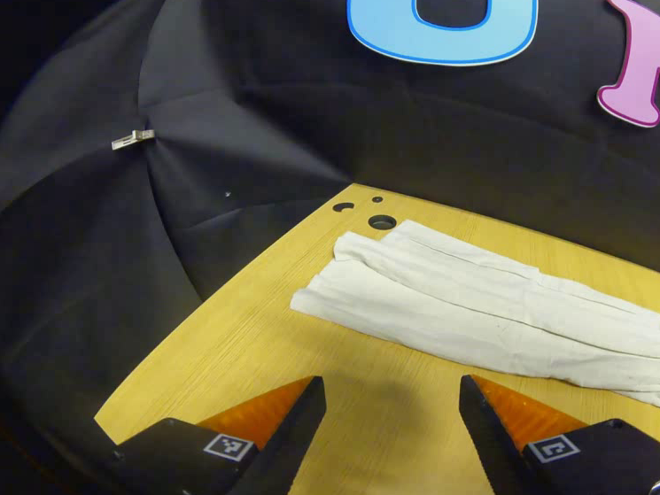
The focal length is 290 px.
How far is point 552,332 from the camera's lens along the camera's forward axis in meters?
0.265

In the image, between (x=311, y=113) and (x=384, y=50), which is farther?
(x=311, y=113)

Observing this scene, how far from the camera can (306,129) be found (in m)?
0.561

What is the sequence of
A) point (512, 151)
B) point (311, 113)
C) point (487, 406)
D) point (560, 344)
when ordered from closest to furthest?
1. point (487, 406)
2. point (560, 344)
3. point (512, 151)
4. point (311, 113)

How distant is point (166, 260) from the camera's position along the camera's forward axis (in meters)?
0.653

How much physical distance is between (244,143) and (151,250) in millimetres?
369

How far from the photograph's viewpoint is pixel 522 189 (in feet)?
1.360

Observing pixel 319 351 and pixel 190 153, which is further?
pixel 190 153

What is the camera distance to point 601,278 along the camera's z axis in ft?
1.085

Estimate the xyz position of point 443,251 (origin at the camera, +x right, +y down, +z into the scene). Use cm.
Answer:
(18.5, 0.8, 43.7)

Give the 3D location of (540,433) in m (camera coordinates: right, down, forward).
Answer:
(0.073, 0.080, 0.061)

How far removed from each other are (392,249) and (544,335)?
0.275 metres

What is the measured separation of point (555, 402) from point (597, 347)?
0.348ft

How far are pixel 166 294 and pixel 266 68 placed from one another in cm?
65.4

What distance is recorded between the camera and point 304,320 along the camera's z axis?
14.13 inches

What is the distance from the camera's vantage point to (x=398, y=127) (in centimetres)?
45.7

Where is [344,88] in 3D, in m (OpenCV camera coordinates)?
(0.008, -0.321, 0.435)

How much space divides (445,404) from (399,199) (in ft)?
1.554

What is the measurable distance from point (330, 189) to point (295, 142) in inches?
6.06

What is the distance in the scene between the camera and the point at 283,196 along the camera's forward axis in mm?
658

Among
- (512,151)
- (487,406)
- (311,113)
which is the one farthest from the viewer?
(311,113)

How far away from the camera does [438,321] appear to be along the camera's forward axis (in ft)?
1.075

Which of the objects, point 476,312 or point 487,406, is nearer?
point 487,406
